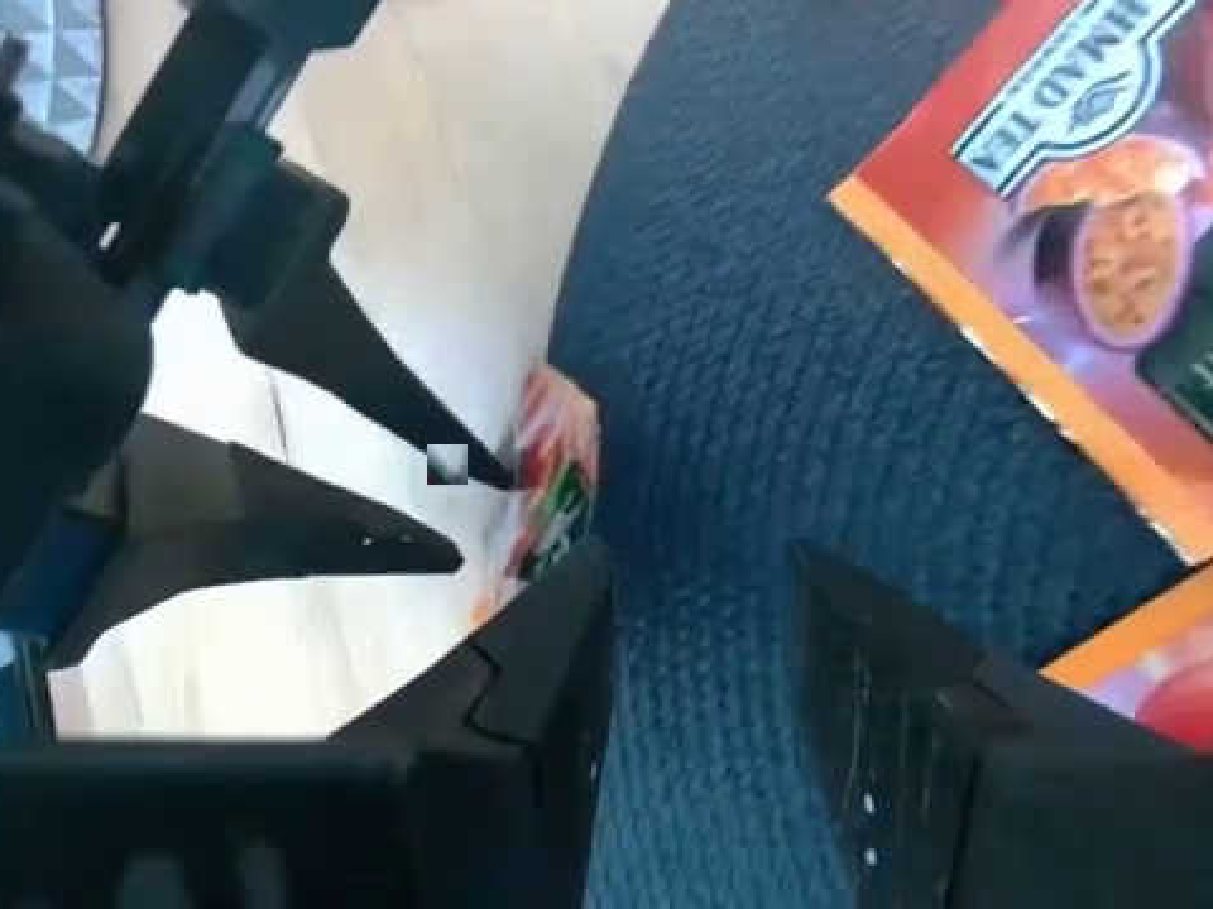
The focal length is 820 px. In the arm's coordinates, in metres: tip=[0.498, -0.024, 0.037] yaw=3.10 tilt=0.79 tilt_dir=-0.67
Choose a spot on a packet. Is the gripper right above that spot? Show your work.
Packet: pixel (554, 481)
Where the gripper would land: (821, 578)
Error right in the image ~ -0.060 m
Error up in the image ~ 0.017 m
Image right, in the arm's axes = (cos(yaw), sin(yaw)) = (cos(3.10), sin(3.10)) = (-0.999, 0.042)
Image up, in the arm's axes = (-sin(yaw), cos(yaw)) = (-0.042, -0.999)
Move = error right * image right + error up * image up = -0.060 * (-0.999, 0.042) + 0.017 * (-0.042, -0.999) = (0.059, -0.020) m
New position = tip + move = (0.498, -0.024) + (0.059, -0.020) = (0.557, -0.044) m
Length of the move = sqrt(0.059**2 + (-0.020)**2) = 0.062 m
Lined up (within 0.02 m)? 0.062 >= 0.02, so no
